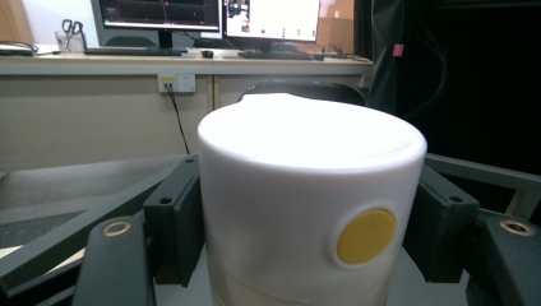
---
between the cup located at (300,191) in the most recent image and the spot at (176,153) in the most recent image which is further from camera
spot at (176,153) in the most recent image

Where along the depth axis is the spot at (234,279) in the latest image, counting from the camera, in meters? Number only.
0.07

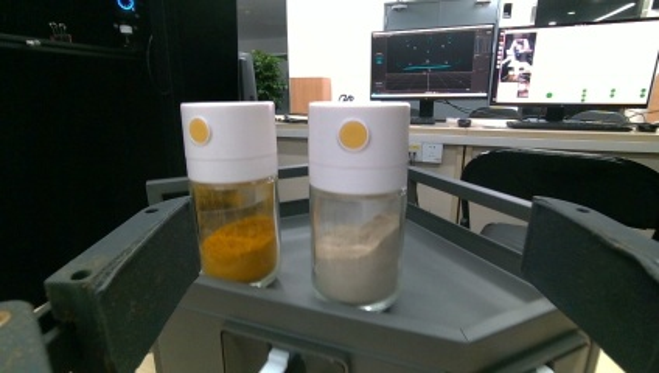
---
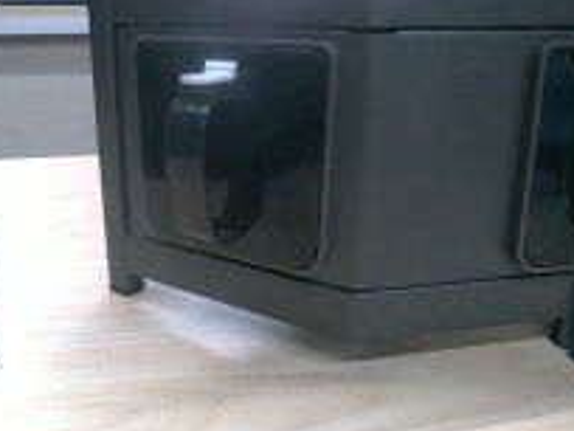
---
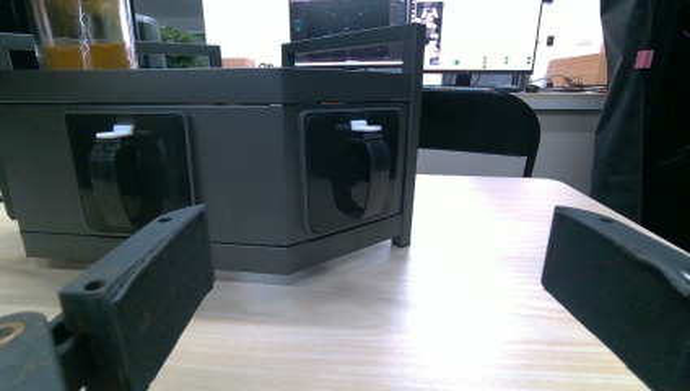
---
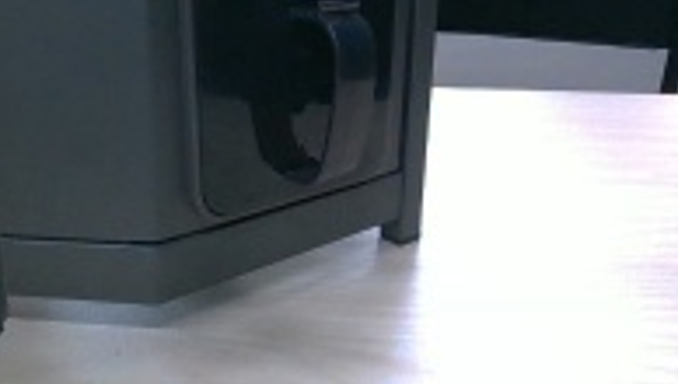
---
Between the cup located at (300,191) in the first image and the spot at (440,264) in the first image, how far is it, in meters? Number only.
0.05

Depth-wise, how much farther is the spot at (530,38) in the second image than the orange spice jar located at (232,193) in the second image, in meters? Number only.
1.29

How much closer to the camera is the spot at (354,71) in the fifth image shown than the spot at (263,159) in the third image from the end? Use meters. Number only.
0.10

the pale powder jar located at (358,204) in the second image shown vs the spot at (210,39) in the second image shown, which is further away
spot at (210,39) in the second image shown

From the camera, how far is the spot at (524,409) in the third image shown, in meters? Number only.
0.27

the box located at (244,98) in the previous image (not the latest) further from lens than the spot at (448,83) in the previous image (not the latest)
No

